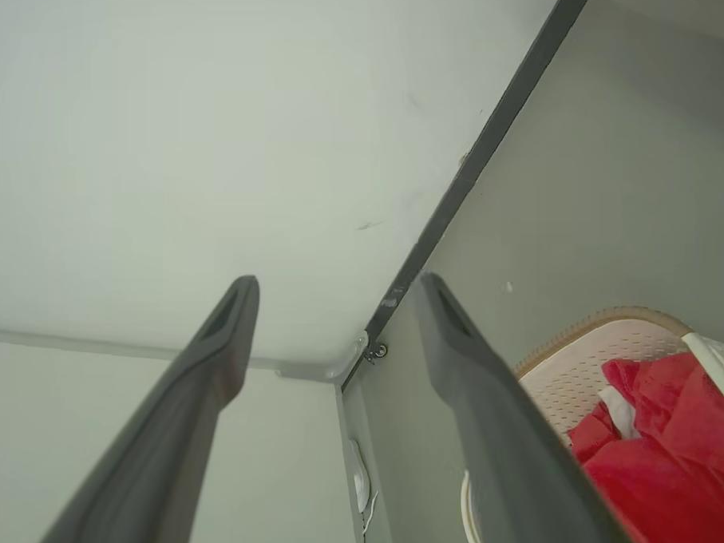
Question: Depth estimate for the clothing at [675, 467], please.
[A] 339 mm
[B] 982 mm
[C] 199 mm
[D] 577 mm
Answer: [A]

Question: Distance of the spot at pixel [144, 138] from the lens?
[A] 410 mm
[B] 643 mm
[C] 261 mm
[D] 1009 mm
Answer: [B]

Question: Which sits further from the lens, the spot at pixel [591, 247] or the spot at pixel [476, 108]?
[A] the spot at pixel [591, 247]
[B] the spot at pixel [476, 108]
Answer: [B]

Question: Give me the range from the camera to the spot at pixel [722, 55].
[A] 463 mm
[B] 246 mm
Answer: [A]

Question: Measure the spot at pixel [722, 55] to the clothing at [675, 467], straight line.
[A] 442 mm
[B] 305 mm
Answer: [A]

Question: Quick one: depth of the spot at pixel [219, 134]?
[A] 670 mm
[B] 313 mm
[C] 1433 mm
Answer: [A]

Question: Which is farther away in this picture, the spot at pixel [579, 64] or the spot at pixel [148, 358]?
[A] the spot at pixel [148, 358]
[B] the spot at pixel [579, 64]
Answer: [A]

